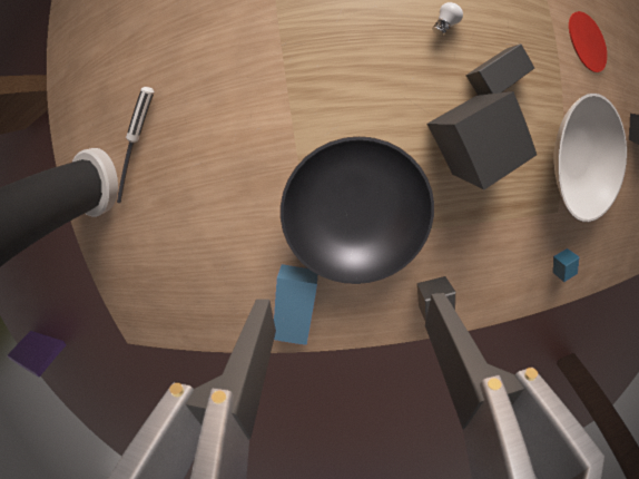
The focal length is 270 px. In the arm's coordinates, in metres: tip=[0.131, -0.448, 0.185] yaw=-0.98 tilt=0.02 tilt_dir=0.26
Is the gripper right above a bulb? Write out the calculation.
Bulb: at (448, 18)
Where the gripper would land: (340, 205)
Error right in the image ≈ 0.108 m
Error up in the image ≈ 0.194 m
Image right, in the arm's axes = (cos(yaw), sin(yaw)) = (cos(-0.98), sin(-0.98)) = (0.557, -0.830)
Image up, in the arm's axes = (-sin(yaw), cos(yaw)) = (0.830, 0.557)
Move = error right × image right + error up × image up = 0.108 × (0.557, -0.830) + 0.194 × (0.830, 0.557) = (0.221, 0.018) m
New position = tip + move = (0.131, -0.448) + (0.221, 0.018) = (0.352, -0.430) m
Length of the move = √(0.221² + 0.018²) = 0.222 m
Lined up (within 0.02 m)? 0.222 ≥ 0.02, so no
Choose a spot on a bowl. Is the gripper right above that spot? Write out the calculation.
Bowl: at (356, 209)
Where the gripper would land: (340, 205)
Error right in the image ≈ 0.016 m
Error up in the image ≈ -0.006 m
Image right, in the arm's axes = (cos(yaw), sin(yaw)) = (cos(-0.98), sin(-0.98)) = (0.557, -0.830)
Image up, in the arm's axes = (-sin(yaw), cos(yaw)) = (0.830, 0.557)
Move = error right × image right + error up × image up = 0.016 × (0.557, -0.830) + (-0.006) × (0.830, 0.557) = (0.004, -0.017) m
New position = tip + move = (0.131, -0.448) + (0.004, -0.017) = (0.135, -0.465) m
Length of the move = √(0.004² + (-0.017)²) = 0.017 m
Lined up (within 0.02 m)? 0.017 < 0.02, so yes
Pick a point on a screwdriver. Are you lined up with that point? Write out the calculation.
Screwdriver: at (135, 130)
Where the gripper would land: (340, 205)
Error right in the image ≈ -0.221 m
Error up in the image ≈ 0.103 m
Image right, in the arm's axes = (cos(yaw), sin(yaw)) = (cos(-0.98), sin(-0.98)) = (0.557, -0.830)
Image up, in the arm's axes = (-sin(yaw), cos(yaw)) = (0.830, 0.557)
Move = error right × image right + error up × image up = -0.221 × (0.557, -0.830) + 0.103 × (0.830, 0.557) = (-0.038, 0.241) m
New position = tip + move = (0.131, -0.448) + (-0.038, 0.241) = (0.093, -0.207) m
Length of the move = √((-0.038)² + 0.241²) = 0.244 m
Lined up (within 0.02 m)? 0.244 ≥ 0.02, so no
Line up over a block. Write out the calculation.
Block: at (294, 303)
Where the gripper would land: (340, 205)
Error right in the image ≈ -0.054 m
Error up in the image ≈ -0.104 m
Image right, in the arm's axes = (cos(yaw), sin(yaw)) = (cos(-0.98), sin(-0.98)) = (0.557, -0.830)
Image up, in the arm's axes = (-sin(yaw), cos(yaw)) = (0.830, 0.557)
Move = error right × image right + error up × image up = -0.054 × (0.557, -0.830) + (-0.104) × (0.830, 0.557) = (-0.116, -0.013) m
New position = tip + move = (0.131, -0.448) + (-0.116, -0.013) = (0.015, -0.461) m
Length of the move = √((-0.116)² + (-0.013)²) = 0.117 m
Already lined up (within 0.02 m)? 0.117 ≥ 0.02, so no
